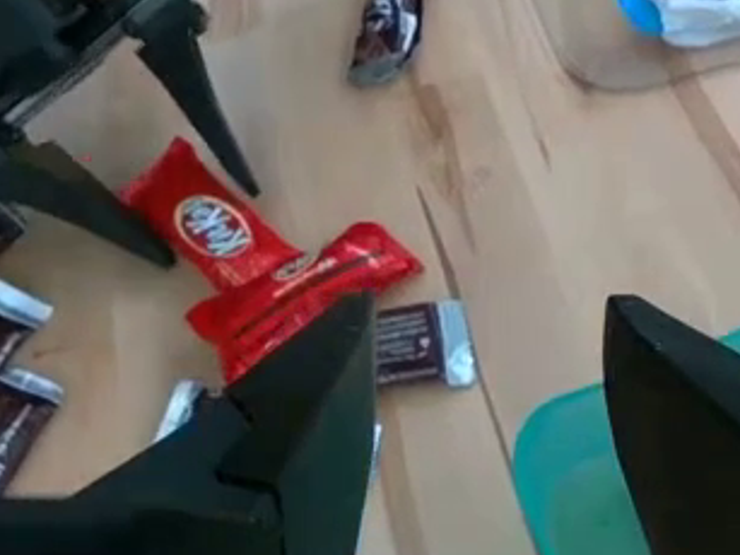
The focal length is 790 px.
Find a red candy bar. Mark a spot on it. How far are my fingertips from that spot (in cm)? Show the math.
Where the fingertips would meet: at (511, 339), depth ≈ 10.9 cm
Red candy bar: at (249, 319), depth ≈ 27.8 cm
Ahead = object depth - fingertip depth = 27.8 - 10.9 = 16.9 cm
Right of the fingertips ≈ -7.7 cm
Down from the fingertips ≈ 2.2 cm
Straight-line distance = sqrt(ahead^2 + right^2 + down^2) = sqrt(16.9^2 + (-7.7)^2 + 2.2^2) = 18.7 cm
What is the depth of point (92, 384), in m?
0.295
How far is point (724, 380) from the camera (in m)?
0.079
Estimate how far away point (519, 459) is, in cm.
21.3
